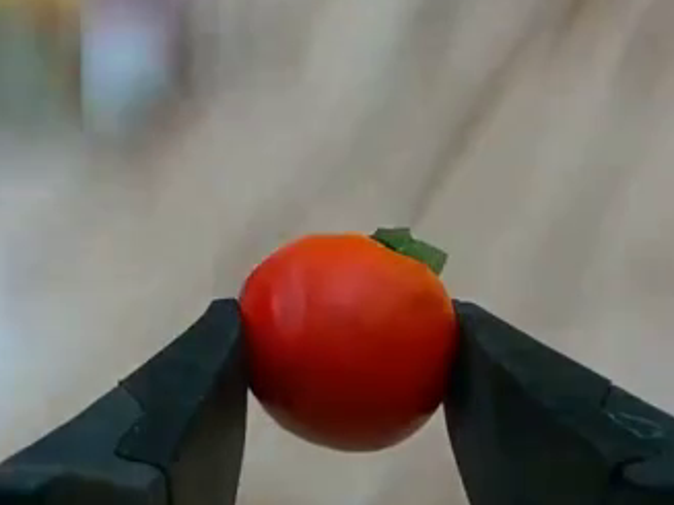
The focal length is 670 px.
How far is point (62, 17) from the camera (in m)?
0.379
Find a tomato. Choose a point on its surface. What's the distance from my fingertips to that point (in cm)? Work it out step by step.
Where the fingertips would meet: pixel (346, 329), depth ≈ 11.0 cm
Tomato: pixel (349, 320), depth ≈ 9.0 cm
Ahead = object depth − fingertip depth = 9.0 − 11.0 = -2.0 cm
Right of the fingertips ≈ -0.1 cm
Down from the fingertips ≈ -0.5 cm
Distance = √(ahead² + right² + down²) = √((-2.0)² + (-0.1)² + (-0.5)²) = 2.1 cm
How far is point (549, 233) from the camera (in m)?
0.270
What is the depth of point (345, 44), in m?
0.365
